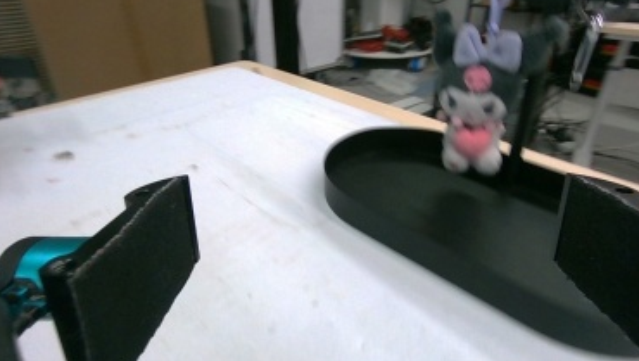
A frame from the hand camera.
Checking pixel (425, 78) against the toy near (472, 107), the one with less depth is the toy near (472, 107).
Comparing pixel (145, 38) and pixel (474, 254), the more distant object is pixel (145, 38).
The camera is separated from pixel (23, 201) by 35.5 centimetres.
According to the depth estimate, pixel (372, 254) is 28.2 centimetres from the camera.
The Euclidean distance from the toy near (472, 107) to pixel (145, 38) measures 192.5 centimetres.
